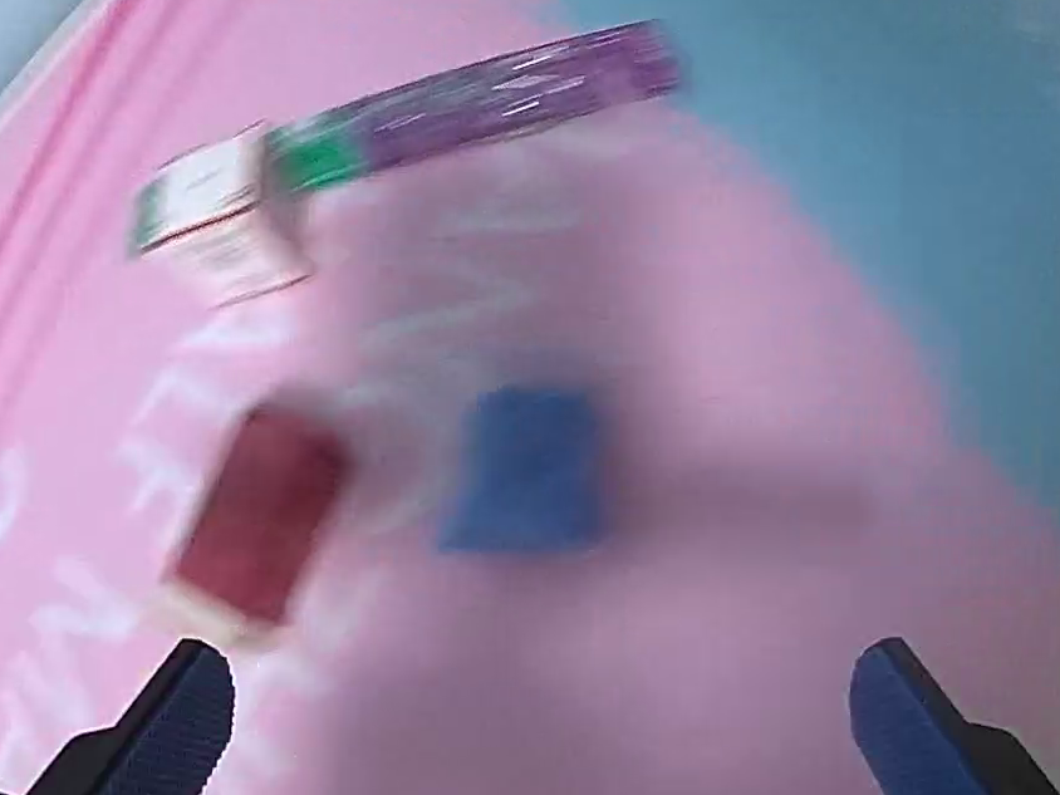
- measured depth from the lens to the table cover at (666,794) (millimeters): 176
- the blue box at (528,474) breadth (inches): 1.4
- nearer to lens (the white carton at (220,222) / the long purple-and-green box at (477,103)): white carton
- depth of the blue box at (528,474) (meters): 0.188
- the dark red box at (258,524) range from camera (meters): 0.188
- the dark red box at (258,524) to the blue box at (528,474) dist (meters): 0.070
